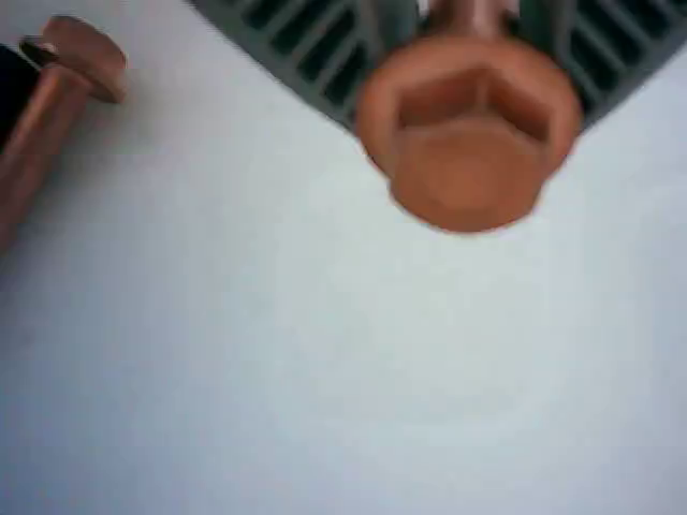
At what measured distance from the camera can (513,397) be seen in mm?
232

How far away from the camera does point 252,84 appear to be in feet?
0.601

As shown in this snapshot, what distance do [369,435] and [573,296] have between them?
11.6cm

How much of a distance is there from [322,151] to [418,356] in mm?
103

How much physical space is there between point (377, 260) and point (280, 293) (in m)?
0.046

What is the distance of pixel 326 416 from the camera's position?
0.774 feet

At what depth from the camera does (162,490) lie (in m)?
0.249

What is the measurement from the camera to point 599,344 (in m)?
0.223

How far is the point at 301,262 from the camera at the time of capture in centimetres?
21.0

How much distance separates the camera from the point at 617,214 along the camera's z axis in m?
0.202

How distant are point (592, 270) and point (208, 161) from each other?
6.63 inches

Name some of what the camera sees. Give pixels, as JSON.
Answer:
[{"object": "copper bolt", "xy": [467, 141]}]

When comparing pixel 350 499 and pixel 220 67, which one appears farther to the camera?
pixel 350 499

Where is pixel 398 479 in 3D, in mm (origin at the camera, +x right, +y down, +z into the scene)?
(28, 112, 247)

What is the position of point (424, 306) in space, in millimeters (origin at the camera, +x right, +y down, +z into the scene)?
(36, 22, 216)

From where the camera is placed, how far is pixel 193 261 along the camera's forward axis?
210 mm
